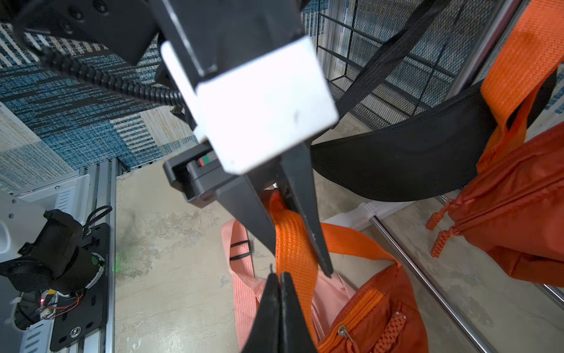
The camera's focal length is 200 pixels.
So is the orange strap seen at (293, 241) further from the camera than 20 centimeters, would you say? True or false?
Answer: false
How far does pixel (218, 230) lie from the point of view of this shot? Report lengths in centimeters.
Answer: around 43 centimeters
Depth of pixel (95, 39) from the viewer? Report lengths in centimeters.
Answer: around 11 centimeters
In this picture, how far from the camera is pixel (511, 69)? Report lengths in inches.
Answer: around 7 inches
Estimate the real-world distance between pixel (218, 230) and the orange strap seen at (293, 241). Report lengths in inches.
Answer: around 13 inches
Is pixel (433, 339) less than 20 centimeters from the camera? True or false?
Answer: false
